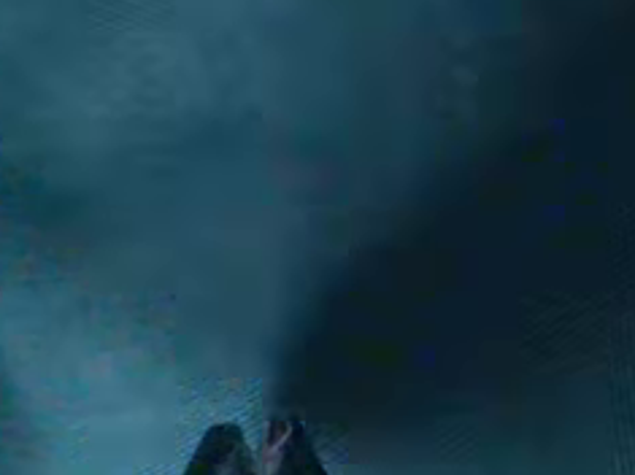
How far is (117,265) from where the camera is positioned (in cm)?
13.2

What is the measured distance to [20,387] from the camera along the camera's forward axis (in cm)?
14.1

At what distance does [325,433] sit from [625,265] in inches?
1.93

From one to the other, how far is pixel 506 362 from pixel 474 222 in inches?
0.83

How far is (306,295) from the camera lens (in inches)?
5.08

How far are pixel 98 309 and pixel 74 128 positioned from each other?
1.11 inches

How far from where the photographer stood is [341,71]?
0.118 meters

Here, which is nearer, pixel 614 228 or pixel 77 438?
pixel 614 228

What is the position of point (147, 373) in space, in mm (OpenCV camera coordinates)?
(-27, 21, 136)

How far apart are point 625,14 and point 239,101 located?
0.052 meters

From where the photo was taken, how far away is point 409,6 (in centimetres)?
11.5

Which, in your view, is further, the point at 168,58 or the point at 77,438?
the point at 77,438

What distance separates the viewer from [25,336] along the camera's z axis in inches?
5.42

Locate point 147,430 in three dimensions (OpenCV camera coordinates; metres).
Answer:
(-0.027, 0.030, 0.139)

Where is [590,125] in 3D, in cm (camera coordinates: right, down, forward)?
(3.6, -1.5, 11.7)

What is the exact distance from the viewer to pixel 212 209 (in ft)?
0.417

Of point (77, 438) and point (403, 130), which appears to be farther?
point (77, 438)

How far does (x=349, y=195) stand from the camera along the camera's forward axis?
12.4 centimetres

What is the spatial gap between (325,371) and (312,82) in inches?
1.68

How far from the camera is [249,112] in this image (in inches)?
4.80
